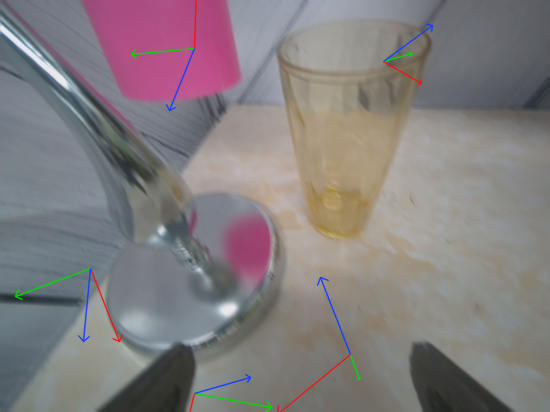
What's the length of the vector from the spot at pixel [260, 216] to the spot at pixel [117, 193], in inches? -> 4.4 inches
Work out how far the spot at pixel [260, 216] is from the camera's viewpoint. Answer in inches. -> 8.3 inches
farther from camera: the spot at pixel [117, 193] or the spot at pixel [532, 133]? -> The spot at pixel [532, 133]
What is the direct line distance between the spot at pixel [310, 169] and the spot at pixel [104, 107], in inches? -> 4.3 inches
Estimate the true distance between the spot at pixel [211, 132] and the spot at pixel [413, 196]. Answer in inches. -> 11.2 inches
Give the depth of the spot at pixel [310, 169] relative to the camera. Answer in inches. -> 6.0 inches
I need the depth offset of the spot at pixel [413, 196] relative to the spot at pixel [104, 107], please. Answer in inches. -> 4.5 inches
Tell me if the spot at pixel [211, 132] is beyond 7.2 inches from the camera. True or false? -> True
